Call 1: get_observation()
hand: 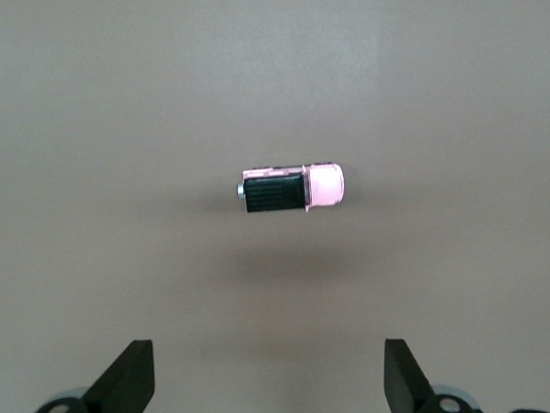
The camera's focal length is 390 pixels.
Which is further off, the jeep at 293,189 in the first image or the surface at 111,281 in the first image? surface at 111,281 in the first image
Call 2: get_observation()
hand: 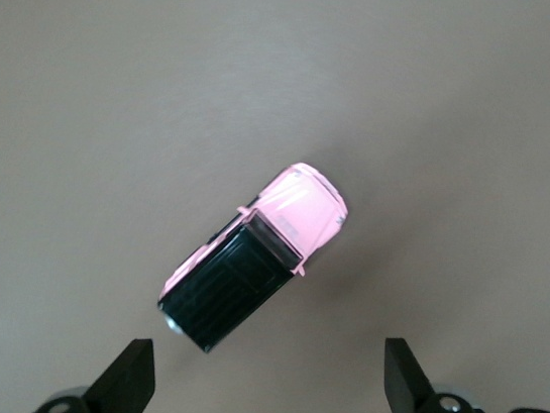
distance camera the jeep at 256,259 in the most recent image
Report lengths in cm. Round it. 22
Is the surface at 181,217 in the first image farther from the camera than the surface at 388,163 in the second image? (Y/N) Y
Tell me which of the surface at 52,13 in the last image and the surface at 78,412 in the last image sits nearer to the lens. surface at 78,412 in the last image
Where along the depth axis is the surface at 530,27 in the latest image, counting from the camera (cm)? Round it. 24
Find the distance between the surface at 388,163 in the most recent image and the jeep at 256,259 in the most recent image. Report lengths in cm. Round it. 11
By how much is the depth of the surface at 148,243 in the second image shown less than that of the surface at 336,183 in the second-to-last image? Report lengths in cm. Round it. 21
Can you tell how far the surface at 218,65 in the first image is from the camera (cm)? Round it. 48
